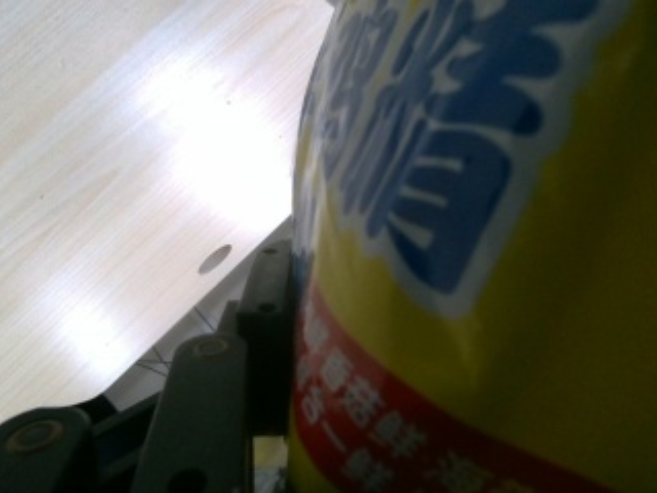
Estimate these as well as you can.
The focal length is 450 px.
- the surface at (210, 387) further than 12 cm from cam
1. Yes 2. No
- 2
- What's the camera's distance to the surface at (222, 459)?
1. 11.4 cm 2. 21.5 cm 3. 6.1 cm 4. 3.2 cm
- 3
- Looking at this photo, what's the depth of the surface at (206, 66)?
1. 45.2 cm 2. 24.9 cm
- 2
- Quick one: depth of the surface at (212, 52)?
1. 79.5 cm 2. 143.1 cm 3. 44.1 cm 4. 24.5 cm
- 4
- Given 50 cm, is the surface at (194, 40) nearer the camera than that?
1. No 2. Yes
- 2
